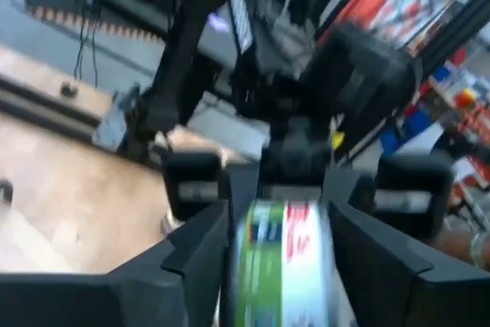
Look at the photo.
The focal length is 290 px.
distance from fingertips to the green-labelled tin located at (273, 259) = 0.9 inches
